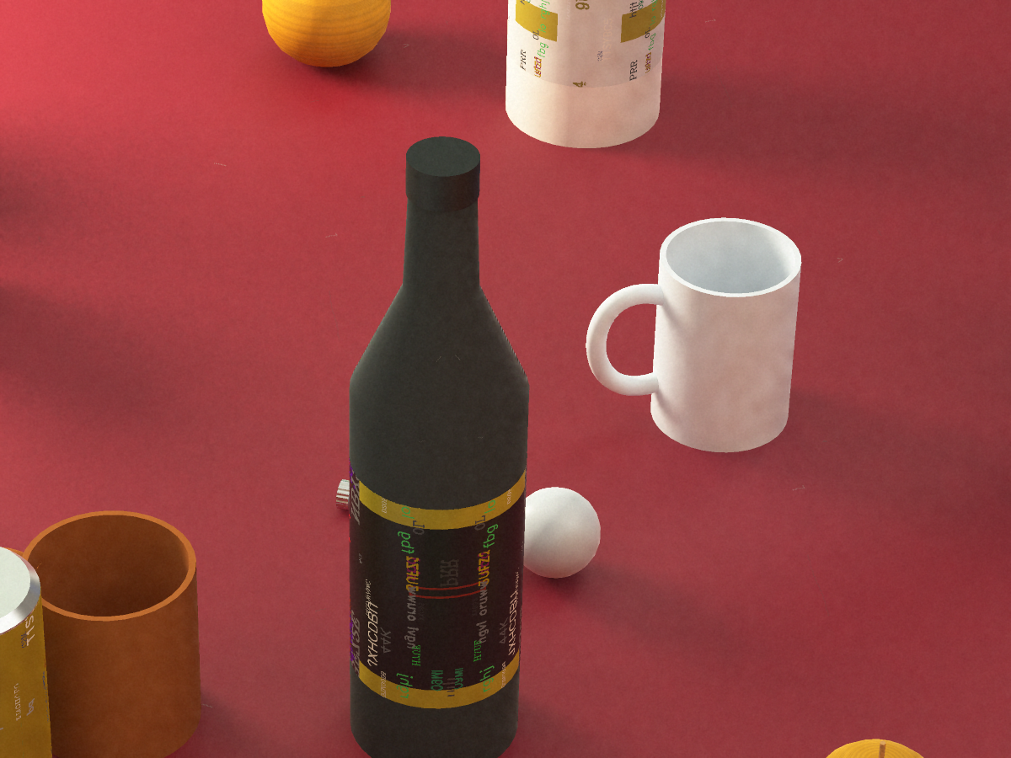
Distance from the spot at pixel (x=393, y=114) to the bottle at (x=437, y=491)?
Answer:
0.58 m.
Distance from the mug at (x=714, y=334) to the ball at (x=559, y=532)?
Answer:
0.14 m.
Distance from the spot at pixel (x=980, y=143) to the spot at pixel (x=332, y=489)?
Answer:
0.48 m.
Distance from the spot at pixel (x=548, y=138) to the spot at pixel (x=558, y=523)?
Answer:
0.40 m.
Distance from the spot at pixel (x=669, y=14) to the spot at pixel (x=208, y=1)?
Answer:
0.27 m.
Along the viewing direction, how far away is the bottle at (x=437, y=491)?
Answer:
1.49 m.
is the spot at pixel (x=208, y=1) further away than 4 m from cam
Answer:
Nope.
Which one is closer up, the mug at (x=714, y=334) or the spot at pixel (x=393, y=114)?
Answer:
The mug at (x=714, y=334).
